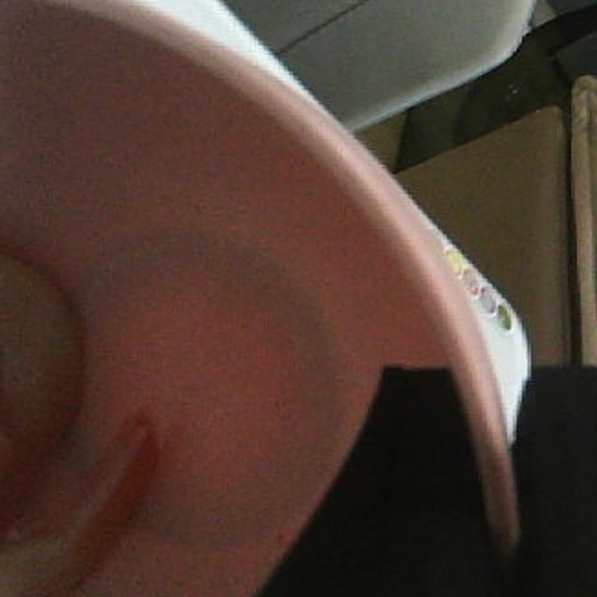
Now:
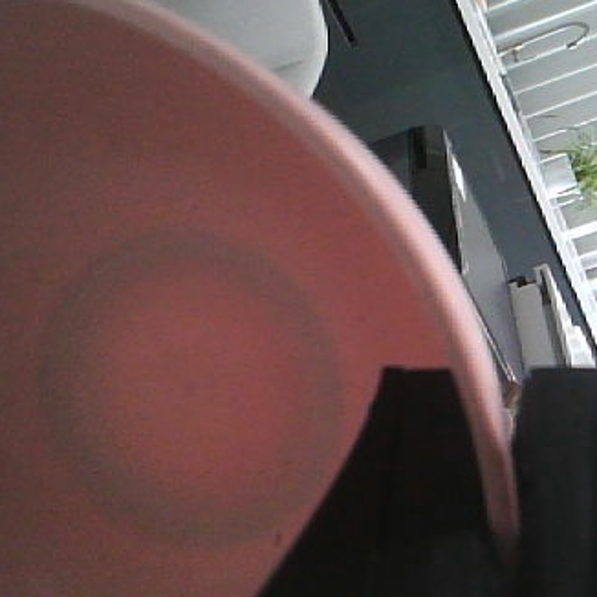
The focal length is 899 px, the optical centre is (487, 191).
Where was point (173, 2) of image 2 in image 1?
out of view
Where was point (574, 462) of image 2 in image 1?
on the gripper
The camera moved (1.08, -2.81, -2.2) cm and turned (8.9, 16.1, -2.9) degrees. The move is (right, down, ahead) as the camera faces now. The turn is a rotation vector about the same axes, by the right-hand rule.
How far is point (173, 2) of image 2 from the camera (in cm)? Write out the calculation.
Same point in image 1: out of view, so can't triangulate
Depth ~ 104.5 cm
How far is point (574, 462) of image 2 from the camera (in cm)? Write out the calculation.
Same point in image 1: it moves with the camera, so can't triangulate
Depth ~ 9.0 cm
